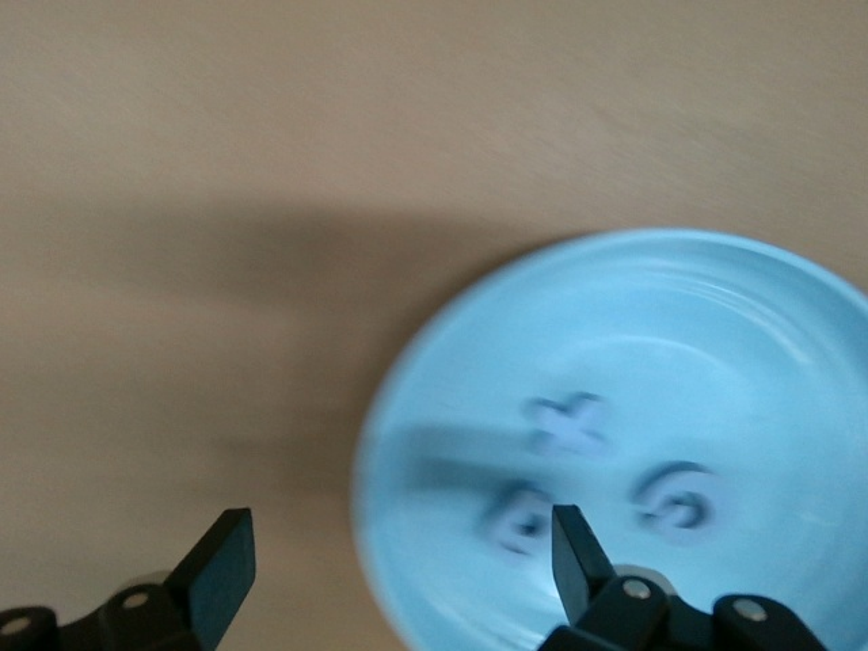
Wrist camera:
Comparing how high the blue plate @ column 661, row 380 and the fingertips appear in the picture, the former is higher.
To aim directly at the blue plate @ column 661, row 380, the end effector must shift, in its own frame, up.
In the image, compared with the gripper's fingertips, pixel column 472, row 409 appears higher.
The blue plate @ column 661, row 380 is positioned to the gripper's right.
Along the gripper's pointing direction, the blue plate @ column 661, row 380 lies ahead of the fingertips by 0.030 meters.
